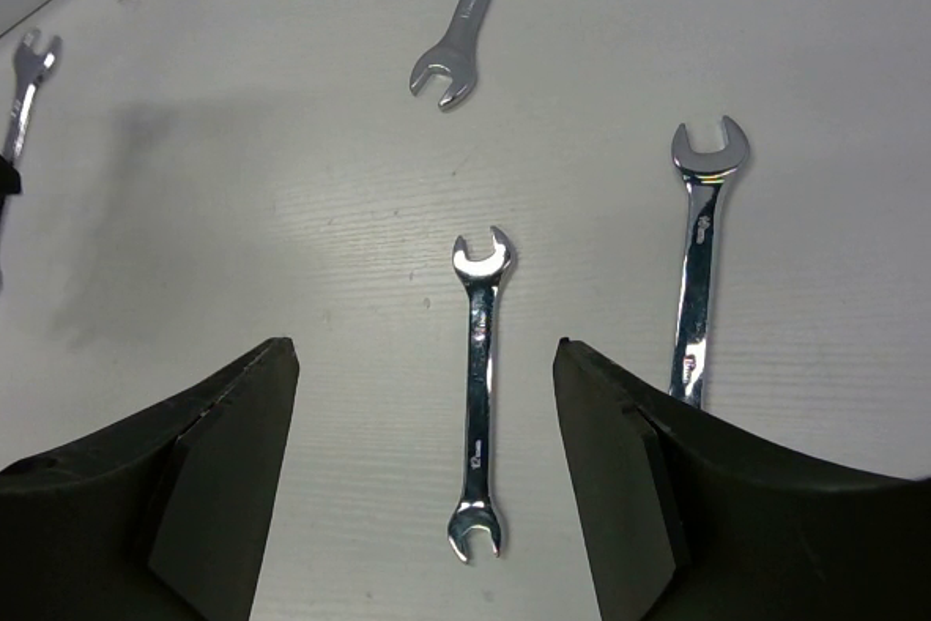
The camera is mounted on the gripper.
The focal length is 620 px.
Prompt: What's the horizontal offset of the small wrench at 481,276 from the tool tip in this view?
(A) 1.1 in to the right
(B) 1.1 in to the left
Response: (A)

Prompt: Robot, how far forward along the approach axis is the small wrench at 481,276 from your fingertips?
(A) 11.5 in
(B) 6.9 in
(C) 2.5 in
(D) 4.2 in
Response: (D)

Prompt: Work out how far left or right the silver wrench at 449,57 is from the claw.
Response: 0.5 in to the right

